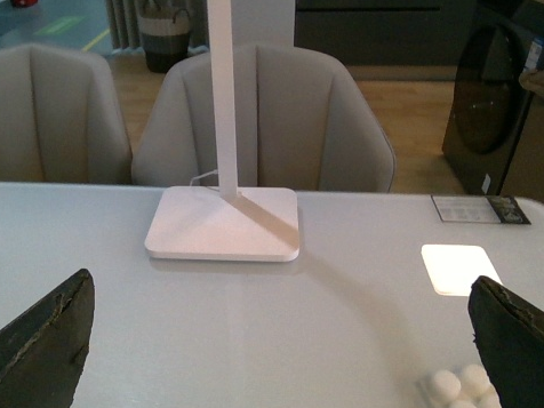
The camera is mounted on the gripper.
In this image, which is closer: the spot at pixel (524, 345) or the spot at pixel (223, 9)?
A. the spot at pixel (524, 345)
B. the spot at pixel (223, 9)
A
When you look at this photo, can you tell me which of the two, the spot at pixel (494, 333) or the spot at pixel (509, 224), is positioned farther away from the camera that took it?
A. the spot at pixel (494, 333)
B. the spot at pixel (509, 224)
B
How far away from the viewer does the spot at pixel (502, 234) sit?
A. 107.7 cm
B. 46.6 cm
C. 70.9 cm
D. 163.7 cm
C
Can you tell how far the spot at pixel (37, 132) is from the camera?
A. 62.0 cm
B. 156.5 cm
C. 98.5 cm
C
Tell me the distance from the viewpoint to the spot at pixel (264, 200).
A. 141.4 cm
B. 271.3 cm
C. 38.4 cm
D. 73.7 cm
D
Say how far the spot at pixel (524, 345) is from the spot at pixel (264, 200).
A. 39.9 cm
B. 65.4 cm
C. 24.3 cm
B
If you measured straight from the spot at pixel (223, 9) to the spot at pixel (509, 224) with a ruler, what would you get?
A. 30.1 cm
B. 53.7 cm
B
